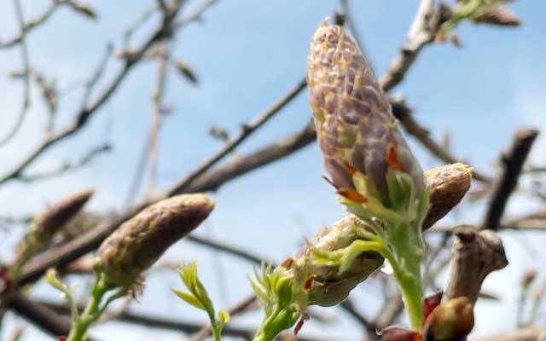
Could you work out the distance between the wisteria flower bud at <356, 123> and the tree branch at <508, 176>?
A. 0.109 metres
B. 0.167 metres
B. 0.167 metres

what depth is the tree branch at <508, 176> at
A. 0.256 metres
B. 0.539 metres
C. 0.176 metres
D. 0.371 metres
D. 0.371 metres

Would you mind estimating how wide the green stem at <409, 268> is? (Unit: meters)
0.005 metres

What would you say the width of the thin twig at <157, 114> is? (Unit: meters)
0.004 metres

